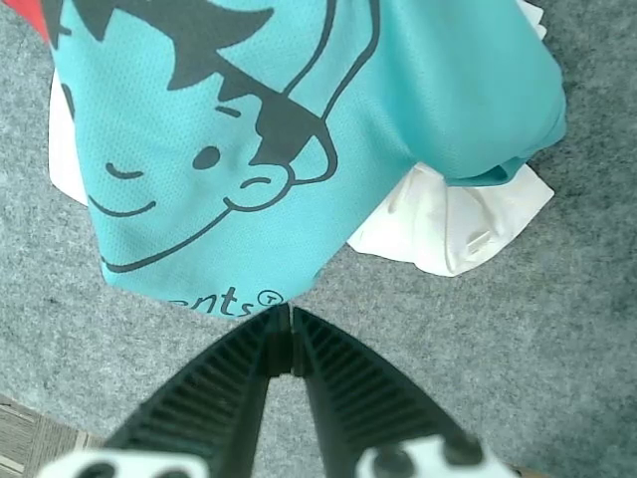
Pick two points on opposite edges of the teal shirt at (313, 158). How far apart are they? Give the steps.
Real size ≈ 22.1 cm
Opposite edges: (49, 158), (528, 158)
Apparent size = 528 - 49 = 479 px
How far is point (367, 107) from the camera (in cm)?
15.2
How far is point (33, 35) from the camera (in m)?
0.257
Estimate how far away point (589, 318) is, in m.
0.237
